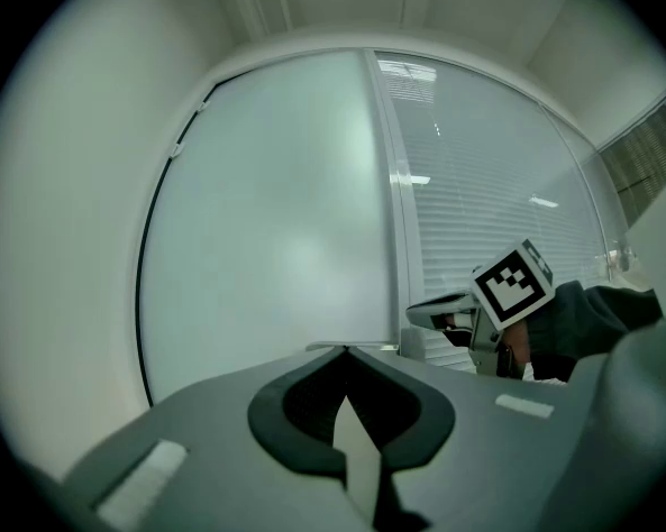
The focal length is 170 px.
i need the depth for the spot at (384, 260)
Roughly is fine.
336 mm

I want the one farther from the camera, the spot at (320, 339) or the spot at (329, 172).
the spot at (329, 172)

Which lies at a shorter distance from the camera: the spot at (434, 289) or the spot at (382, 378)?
the spot at (382, 378)

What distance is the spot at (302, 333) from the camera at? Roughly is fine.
333 mm

